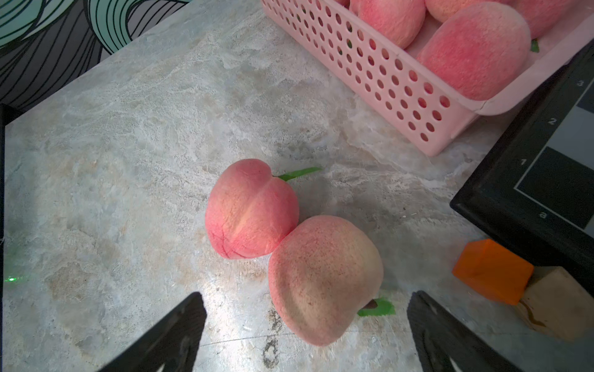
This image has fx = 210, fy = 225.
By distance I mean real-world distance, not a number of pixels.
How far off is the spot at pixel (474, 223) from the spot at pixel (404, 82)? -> Between the spot at pixel (404, 82) and the spot at pixel (474, 223), the distance is 12.6 centimetres.
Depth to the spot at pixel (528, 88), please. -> From where the picture was taken, the spot at pixel (528, 88) is about 12.8 centimetres away.
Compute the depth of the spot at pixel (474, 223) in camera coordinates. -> The camera sees the spot at pixel (474, 223) at a depth of 17.9 centimetres.
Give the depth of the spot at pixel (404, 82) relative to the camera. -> The z-distance from the camera to the spot at pixel (404, 82) is 16.8 centimetres.
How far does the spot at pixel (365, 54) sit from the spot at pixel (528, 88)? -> In the real scene, the spot at pixel (528, 88) and the spot at pixel (365, 54) are separated by 11.5 centimetres, point to point.
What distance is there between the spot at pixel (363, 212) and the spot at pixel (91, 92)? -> The real-world distance between the spot at pixel (363, 212) and the spot at pixel (91, 92) is approximately 45.9 centimetres.
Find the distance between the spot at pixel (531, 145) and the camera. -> The spot at pixel (531, 145) appears at a camera distance of 15.5 centimetres.
